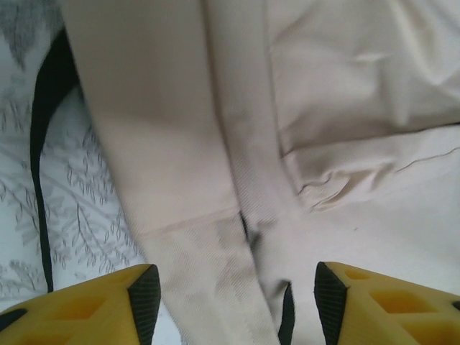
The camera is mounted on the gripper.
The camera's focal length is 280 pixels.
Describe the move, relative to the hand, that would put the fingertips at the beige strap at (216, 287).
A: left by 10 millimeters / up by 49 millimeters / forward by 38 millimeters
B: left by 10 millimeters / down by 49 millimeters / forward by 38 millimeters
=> B
